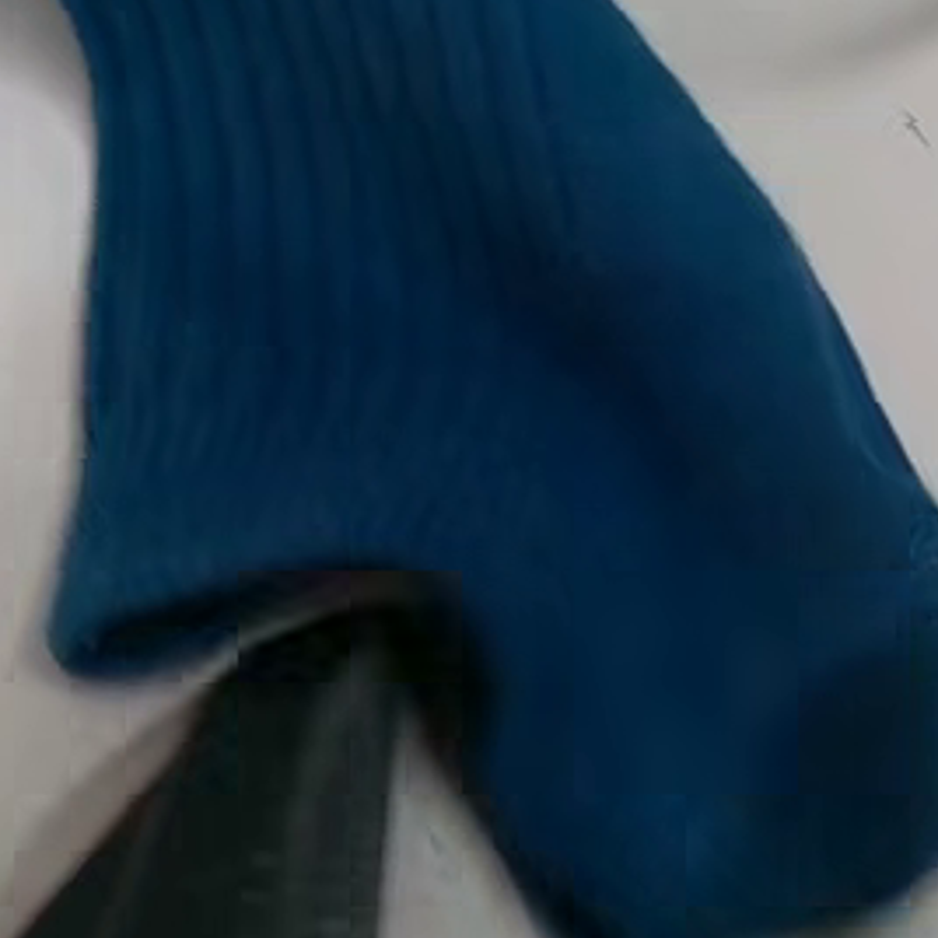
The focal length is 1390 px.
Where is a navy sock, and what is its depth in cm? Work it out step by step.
Pixel: (453, 313)
Opposite edges: (87, 450), (703, 125)
Apparent size = sqrt((703 - 87)^2 + (450 - 125)^2) = 696 px
Physical size: about 5.6 cm
Depth = focal length * physical size / apparent size = 1390 * 5.6 / 696 = 11.2 cm
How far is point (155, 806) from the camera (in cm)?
6.9
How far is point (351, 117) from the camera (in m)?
0.106
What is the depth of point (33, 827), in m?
0.086
